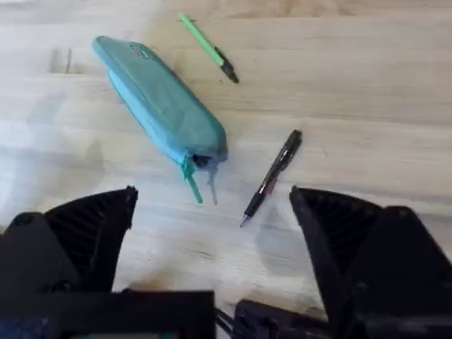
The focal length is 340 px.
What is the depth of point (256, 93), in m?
0.47
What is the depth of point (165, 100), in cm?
44.1
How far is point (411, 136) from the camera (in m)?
0.40
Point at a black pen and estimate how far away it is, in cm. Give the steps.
Location: (275, 176)
Opposite edges: (241, 226), (299, 132)
Span in the image = sqrt((299 - 241)^2 + (226 - 132)^2) = 110 px
True span ≈ 14.5 cm
Depth = focal length * true span / span in the image = 340 * 14.5 / 110 = 44.8 cm
